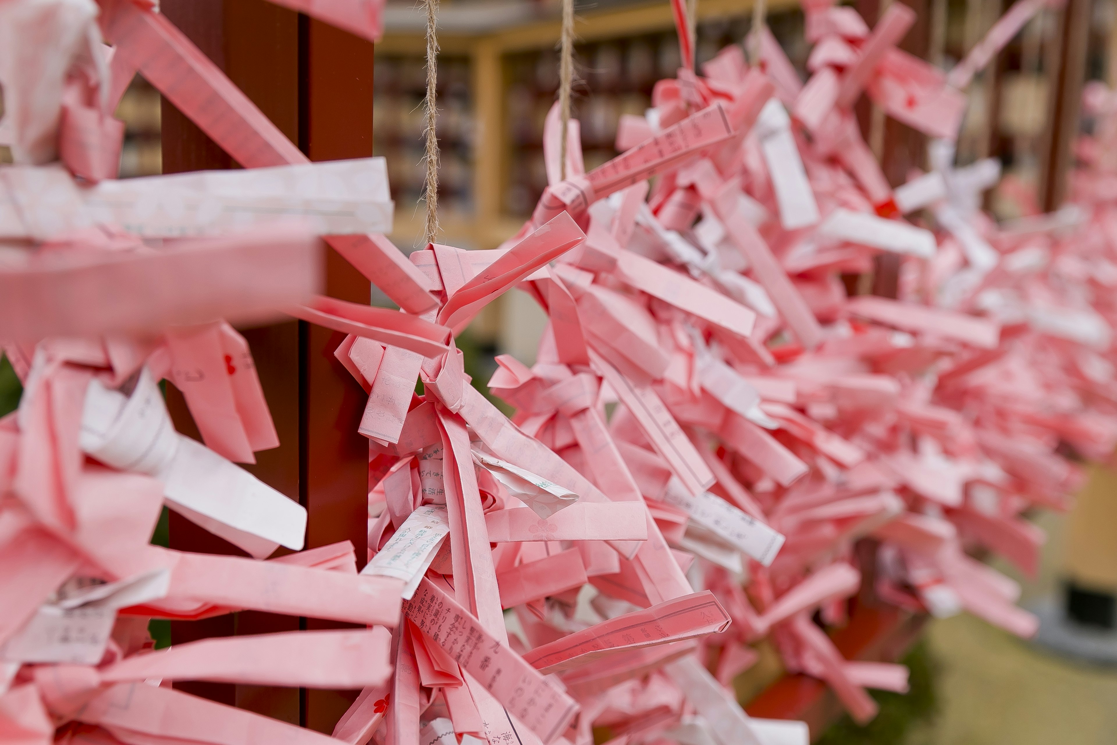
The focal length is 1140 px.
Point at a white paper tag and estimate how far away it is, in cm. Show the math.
Pixel: (250, 200)
Edges: (87, 205), (389, 195)
Span in pixels = sqrt((389 - 87)^2 + (205 - 195)^2) = 302 px
Physical span ≈ 6.5 cm
Depth = focal length * physical span / span in pixels = 1140 * 6.5 / 302 = 24.5 cm
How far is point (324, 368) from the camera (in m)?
0.295
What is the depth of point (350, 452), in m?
0.308
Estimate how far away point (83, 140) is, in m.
0.237
